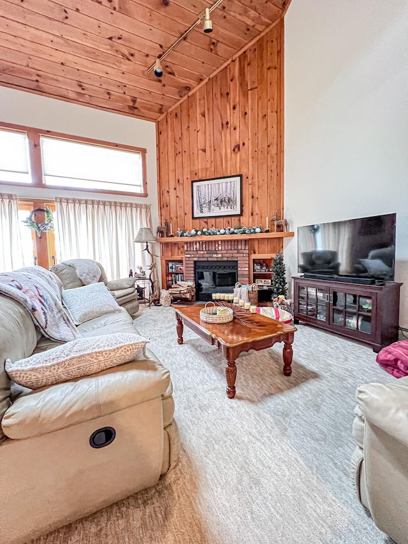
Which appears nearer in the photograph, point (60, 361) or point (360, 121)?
point (60, 361)

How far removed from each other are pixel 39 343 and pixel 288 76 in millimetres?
5008

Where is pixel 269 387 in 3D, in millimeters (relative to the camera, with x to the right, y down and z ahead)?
(522, 913, 1938)

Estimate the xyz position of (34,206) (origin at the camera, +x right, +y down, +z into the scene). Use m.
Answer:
(-2.86, -1.10, 4.14)

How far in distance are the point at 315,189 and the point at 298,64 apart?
6.51 feet

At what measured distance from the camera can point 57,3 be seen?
2.97 metres

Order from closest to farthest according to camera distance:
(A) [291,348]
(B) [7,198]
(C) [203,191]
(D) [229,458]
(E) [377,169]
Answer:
1. (D) [229,458]
2. (A) [291,348]
3. (E) [377,169]
4. (B) [7,198]
5. (C) [203,191]

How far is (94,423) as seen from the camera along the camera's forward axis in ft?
3.10

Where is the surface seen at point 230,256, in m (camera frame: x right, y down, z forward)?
(0.51, -0.31, 4.69)

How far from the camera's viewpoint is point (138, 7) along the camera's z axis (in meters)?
3.18

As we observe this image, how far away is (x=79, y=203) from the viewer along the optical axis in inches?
173

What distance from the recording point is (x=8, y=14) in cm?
299

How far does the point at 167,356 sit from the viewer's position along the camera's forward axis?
8.26 ft

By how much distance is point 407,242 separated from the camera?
273 centimetres

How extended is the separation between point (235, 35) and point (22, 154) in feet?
13.2

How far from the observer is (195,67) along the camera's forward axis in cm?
435

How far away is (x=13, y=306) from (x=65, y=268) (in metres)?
1.93

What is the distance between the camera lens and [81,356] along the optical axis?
100 centimetres

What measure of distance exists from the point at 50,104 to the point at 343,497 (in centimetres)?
586

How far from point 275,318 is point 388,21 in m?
3.58

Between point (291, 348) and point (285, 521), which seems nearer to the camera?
point (285, 521)

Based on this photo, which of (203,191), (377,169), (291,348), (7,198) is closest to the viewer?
(291,348)

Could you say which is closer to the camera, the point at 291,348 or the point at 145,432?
the point at 145,432
